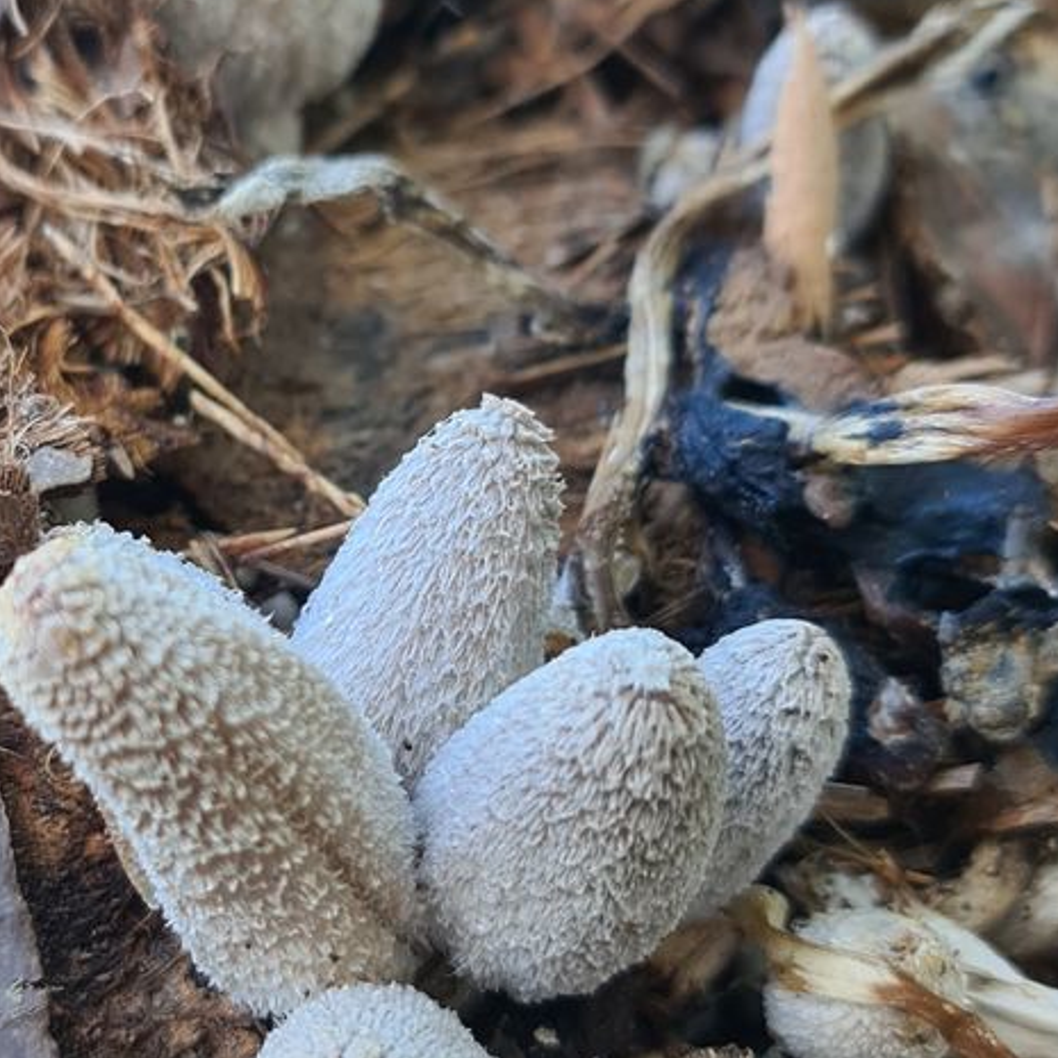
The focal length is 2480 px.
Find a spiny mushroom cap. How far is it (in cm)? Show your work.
Position in the image: (217, 763)
Opposite edges: (42, 542), (381, 972)
Span in pixels = √((381 − 42)² + (972 − 542)²) = 548 px
True span ≈ 3.0 cm
Depth = focal length × true span ÷ span in pixels = 2480 × 3.0 ÷ 548 = 13.6 cm
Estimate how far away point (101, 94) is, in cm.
18.4
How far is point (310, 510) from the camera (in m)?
0.174
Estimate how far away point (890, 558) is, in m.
0.162
